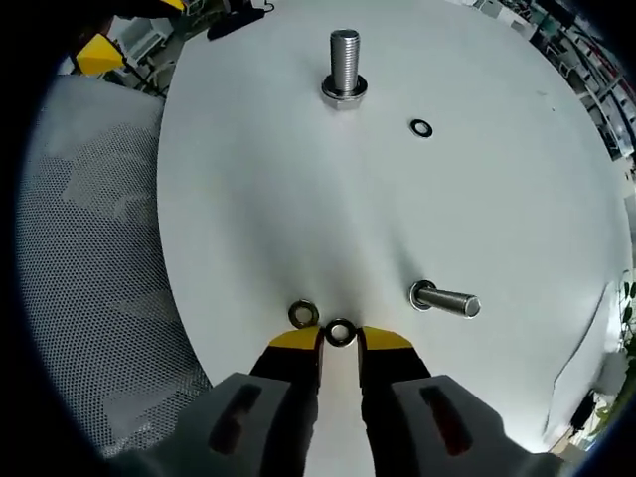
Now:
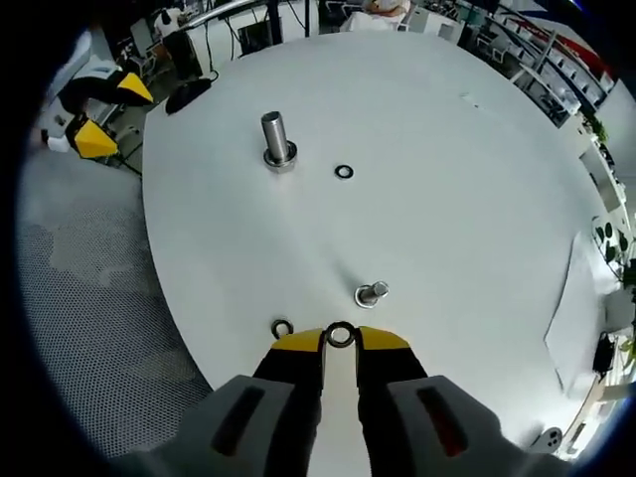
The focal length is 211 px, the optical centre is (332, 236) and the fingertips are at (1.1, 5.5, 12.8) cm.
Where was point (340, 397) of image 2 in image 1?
[340, 397]
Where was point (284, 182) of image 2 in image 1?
[344, 122]
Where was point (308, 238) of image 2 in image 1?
[364, 201]
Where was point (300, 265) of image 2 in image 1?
[346, 235]
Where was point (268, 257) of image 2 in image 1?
[304, 215]
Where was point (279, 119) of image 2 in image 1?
[356, 39]
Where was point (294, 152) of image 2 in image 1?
[363, 88]
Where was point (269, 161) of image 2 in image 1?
[329, 92]
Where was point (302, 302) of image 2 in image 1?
[337, 285]
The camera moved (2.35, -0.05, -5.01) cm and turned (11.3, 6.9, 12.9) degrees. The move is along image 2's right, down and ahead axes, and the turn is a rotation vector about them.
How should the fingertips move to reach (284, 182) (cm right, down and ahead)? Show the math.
Same point in image 1: (344, 122)
Lens distortion: too large to triangulate
Depth ≈ 21.2 cm
Right of the camera ≈ -5.0 cm
Down from the camera ≈ -5.7 cm
From the fingertips = (right, down, depth) − fingertips = (-5.0, -5.7, 21.2) − (1.1, 5.5, 12.8) = (-6.1, -11.2, 8.4) cm
Between the fingers? no
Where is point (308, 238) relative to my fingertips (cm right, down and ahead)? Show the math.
Same point in image 1: (364, 201)
Lens distortion: small
With the camera's turn undone = (364, 201) rotated by (-11.3, -6.9, -12.9) degrees = (334, 239)
Parallax in x = 334 − 308 = 26 px
Pixels from centre = 334 − 332 = 2 px
Depth = (focal length × move right − pixels from centre × move ahead) ÷ parallax = (211 × 2.35 − 2 × (-5.01)) ÷ 26 = (495.85 − (-10.02)) ÷ 26 = 505.87 ÷ 26 = 19.5 cm
Right of the camera = (x − centre x) × depth ÷ focal length = (308 − 332) × 19.5 ÷ 211 = -2.2 cm
Down from the camera = (y − centre y) × depth ÷ focal length = (238 − 236) × 19.5 ÷ 211 = 0.2 cm
From the fingertips = (right, down, depth) − fingertips = (-2.2, 0.2, 19.5) − (1.1, 5.5, 12.8) = (-3.3, -5.3, 6.7) cm
Between the fingers? no
